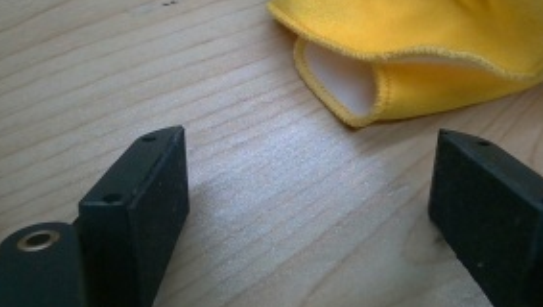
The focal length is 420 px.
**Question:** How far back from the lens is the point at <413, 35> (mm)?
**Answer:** 106

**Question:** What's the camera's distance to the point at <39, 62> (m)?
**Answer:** 0.128

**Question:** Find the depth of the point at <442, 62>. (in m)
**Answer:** 0.098

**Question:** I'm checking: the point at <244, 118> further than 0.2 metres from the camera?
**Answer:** No.

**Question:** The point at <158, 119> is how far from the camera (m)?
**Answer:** 0.119

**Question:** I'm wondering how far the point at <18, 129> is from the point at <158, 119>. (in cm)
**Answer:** 3.9

